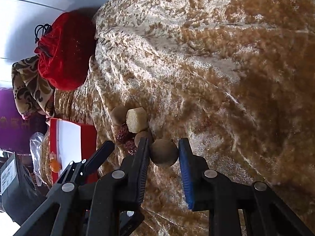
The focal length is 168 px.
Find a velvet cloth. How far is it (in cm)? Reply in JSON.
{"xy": [266, 76], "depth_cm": 10.3}
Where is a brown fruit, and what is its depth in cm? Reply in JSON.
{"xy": [164, 153], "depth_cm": 11.5}
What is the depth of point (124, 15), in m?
0.23
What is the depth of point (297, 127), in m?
0.09
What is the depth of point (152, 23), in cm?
18.7
